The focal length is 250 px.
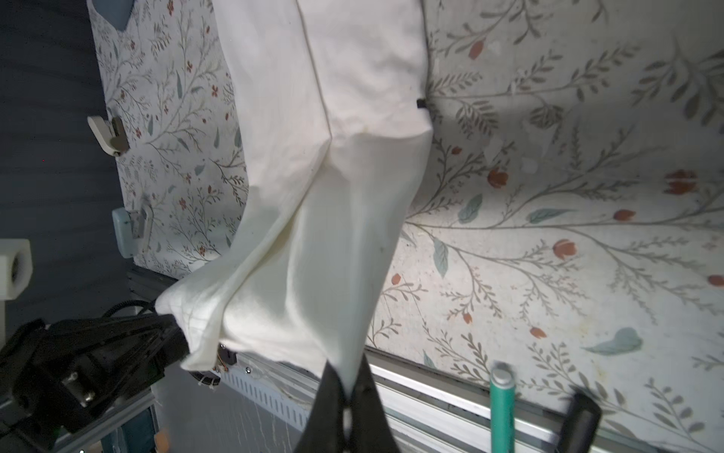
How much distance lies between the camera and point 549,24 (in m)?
0.146

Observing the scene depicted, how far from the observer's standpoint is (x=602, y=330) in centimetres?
15.5

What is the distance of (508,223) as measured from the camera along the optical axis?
0.565 ft

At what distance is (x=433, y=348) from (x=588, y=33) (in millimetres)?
220

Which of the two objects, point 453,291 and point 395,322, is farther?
point 395,322

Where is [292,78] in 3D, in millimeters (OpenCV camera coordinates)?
(-53, -122, 233)

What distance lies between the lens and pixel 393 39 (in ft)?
0.612

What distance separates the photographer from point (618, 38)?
133 millimetres

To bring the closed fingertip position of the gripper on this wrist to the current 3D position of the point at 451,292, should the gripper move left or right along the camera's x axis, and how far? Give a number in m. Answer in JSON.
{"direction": "right", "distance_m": 0.081}

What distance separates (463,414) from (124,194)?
2.175 feet

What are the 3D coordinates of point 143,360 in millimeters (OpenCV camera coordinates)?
(-170, 109, 210)

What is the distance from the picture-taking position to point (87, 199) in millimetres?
531

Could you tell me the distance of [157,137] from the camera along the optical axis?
1.343 ft

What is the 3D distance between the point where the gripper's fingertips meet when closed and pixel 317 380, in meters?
0.242

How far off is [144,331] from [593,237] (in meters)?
0.328

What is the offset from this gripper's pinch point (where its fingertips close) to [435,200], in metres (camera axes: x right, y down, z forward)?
(0.067, -0.065, 0.101)

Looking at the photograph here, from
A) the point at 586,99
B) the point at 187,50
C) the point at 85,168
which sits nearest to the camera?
the point at 586,99

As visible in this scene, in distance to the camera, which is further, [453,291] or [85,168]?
[85,168]

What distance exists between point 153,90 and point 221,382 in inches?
17.75

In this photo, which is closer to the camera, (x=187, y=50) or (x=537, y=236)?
(x=537, y=236)

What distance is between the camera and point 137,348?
214 mm

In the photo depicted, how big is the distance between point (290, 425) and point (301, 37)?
16.59 inches

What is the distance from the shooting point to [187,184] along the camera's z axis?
15.08 inches

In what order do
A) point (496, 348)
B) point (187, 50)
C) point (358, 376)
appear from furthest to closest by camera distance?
point (187, 50), point (496, 348), point (358, 376)

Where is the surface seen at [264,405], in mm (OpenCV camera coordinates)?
(-121, 247, 361)

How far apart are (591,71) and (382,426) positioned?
194 millimetres

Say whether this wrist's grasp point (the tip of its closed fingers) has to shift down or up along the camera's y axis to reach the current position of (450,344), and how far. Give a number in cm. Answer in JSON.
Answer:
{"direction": "down", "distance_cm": 4.5}
